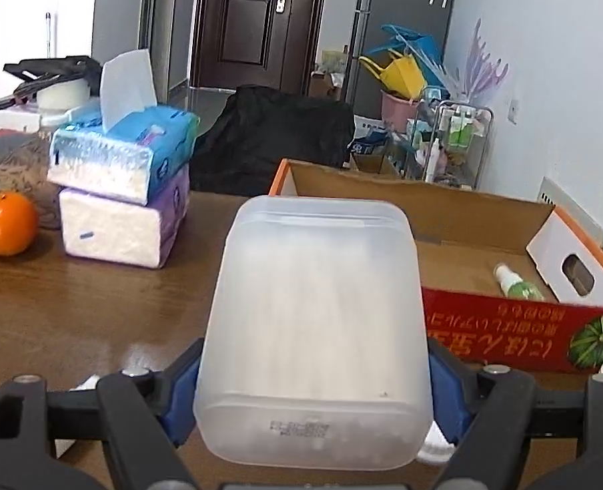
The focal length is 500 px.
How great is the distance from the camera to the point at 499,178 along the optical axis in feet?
6.115

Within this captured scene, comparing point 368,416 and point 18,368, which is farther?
point 18,368

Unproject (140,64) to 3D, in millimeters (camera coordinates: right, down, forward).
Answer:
(-161, -178, 455)

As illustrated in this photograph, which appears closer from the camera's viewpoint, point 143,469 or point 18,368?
point 143,469

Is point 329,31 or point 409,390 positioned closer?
point 409,390

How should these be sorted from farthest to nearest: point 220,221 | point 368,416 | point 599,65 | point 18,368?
1. point 599,65
2. point 220,221
3. point 18,368
4. point 368,416

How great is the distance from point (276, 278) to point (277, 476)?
174 millimetres

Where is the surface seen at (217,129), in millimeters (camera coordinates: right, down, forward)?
(-299, -407, 1728)

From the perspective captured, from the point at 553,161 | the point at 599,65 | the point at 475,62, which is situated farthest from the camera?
the point at 475,62

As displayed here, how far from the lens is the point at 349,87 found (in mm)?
3021

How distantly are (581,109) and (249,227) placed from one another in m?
1.464

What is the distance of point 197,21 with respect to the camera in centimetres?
437.3

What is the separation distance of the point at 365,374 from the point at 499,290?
0.418 meters

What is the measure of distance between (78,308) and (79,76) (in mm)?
231

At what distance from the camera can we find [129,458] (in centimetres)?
6.8

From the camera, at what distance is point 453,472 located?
0.213 ft

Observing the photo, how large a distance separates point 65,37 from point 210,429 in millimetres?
2841

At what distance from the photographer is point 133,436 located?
0.245 ft

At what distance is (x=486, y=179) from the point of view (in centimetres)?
199.5

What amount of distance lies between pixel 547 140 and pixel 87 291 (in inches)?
59.80

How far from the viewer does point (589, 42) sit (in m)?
1.221

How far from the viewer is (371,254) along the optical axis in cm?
14.5

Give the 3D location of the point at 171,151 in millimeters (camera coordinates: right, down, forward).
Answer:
(-119, -84, 438)
